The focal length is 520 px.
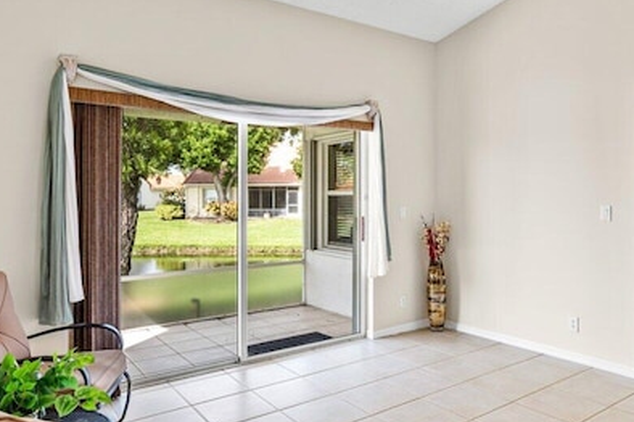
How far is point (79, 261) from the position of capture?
144 inches

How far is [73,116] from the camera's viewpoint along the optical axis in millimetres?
3748

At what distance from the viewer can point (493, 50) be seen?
483 cm

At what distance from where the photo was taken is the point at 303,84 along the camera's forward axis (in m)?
4.62

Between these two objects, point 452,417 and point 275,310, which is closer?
point 452,417

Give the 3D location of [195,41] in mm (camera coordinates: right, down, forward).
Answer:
(-918, -1305, 4093)

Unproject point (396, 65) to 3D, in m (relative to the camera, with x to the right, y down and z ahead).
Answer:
(0.82, -1.48, 5.22)

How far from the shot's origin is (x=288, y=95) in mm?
4539

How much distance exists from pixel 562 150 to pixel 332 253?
2.52 meters

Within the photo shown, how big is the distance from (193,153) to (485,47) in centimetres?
291

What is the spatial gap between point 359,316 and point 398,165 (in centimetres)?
158

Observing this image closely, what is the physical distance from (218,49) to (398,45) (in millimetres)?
1953

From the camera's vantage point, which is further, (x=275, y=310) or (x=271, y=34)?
(x=275, y=310)

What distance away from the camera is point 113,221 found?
3.93m

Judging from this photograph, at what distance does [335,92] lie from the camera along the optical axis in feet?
15.8

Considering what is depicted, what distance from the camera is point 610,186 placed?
3.91 metres

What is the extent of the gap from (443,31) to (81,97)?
3443 mm

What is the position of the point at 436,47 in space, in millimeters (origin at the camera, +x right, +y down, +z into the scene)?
(1297, -1757, 5497)

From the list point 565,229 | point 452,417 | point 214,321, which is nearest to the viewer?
point 452,417

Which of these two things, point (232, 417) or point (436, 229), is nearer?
point (232, 417)

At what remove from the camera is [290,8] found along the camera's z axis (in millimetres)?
4550

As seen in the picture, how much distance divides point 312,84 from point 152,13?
1.43 m

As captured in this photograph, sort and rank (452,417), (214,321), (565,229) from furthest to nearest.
(214,321), (565,229), (452,417)
